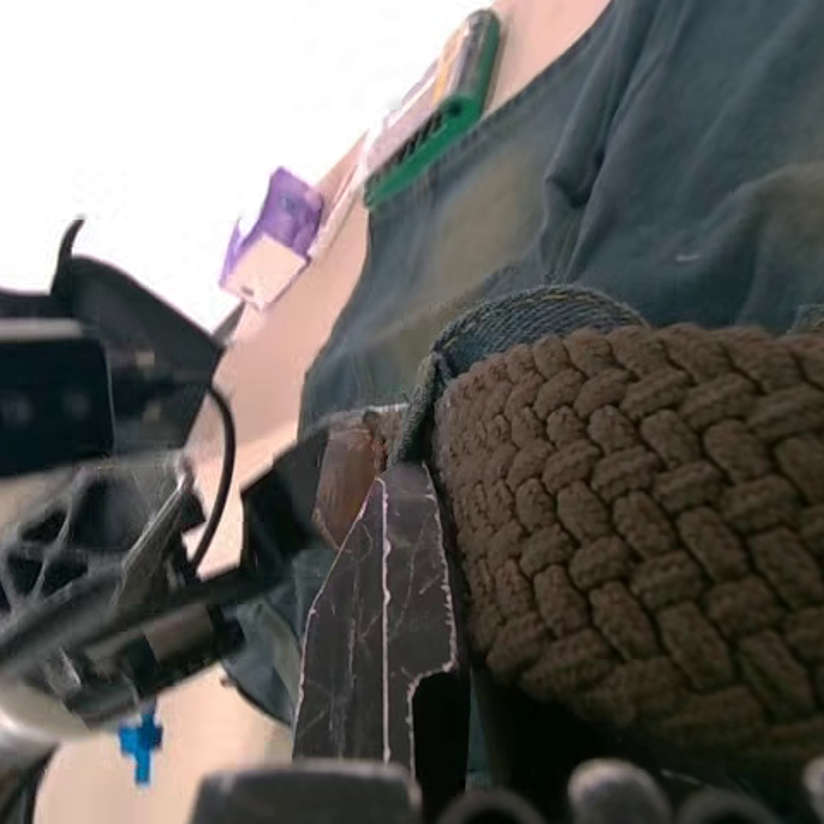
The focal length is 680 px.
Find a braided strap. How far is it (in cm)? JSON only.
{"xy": [704, 515], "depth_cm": 6.0}
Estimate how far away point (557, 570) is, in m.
0.063
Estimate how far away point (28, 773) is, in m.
0.236
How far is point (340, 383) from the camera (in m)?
0.452
